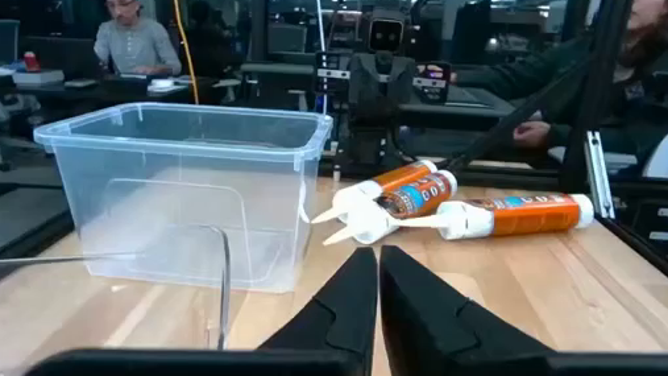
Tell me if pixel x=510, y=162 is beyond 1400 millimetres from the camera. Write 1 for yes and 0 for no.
0

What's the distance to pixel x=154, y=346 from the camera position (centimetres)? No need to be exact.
I'd estimate 34 centimetres.

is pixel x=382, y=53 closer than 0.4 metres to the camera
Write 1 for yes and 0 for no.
0

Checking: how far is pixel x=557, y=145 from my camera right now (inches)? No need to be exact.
33 inches from the camera.

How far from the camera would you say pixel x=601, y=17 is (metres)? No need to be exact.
Its depth is about 0.66 metres.

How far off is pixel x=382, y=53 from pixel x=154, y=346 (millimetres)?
Roughly 426 millimetres in a straight line.

